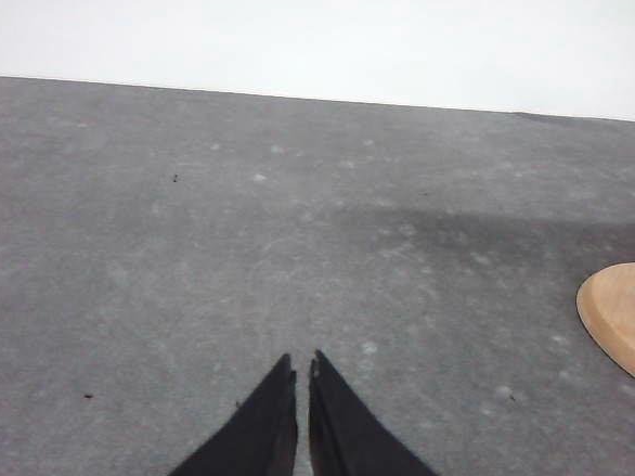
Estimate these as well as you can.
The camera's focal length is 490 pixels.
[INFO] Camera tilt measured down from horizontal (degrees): 32
